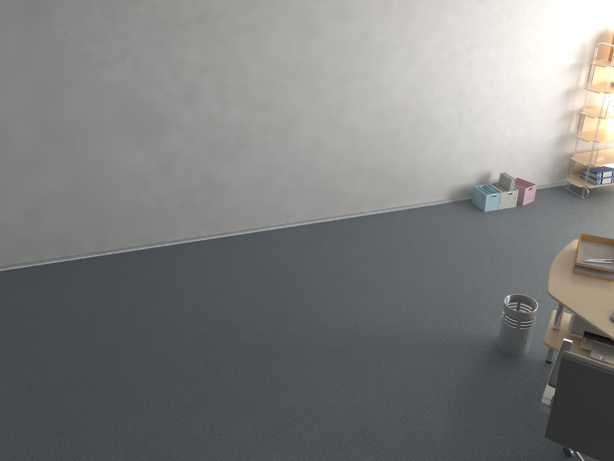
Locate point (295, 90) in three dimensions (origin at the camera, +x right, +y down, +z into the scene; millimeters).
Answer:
(-100, -1263, 4816)

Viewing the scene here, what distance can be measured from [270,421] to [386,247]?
224 cm

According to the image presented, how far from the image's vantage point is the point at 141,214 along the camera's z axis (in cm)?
498

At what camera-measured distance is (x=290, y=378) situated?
350 centimetres

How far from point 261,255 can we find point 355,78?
6.06 ft

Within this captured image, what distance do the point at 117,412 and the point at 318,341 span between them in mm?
1398

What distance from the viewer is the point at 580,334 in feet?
10.8

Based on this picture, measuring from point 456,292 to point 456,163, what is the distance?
5.92ft

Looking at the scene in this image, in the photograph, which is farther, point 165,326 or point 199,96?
point 199,96

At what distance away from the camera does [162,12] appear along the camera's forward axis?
426cm

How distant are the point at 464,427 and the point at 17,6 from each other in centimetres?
429

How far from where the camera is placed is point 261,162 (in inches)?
199

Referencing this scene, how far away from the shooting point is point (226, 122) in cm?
479

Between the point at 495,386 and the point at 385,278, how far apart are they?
1.38 metres

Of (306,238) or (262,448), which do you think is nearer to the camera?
(262,448)

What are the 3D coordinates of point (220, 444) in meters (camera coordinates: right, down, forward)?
(-0.49, 1.23, 3.05)

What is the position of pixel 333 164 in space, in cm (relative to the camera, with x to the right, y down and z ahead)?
(26, -65, 523)

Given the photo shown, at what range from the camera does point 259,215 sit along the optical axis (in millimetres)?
5286

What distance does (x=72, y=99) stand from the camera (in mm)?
4388

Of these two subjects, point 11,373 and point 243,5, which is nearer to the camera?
point 11,373

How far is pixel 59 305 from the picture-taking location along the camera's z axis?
4333 millimetres

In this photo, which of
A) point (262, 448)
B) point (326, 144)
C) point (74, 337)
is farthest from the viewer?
point (326, 144)

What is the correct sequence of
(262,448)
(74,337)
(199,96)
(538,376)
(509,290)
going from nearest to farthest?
(262,448) → (538,376) → (74,337) → (509,290) → (199,96)
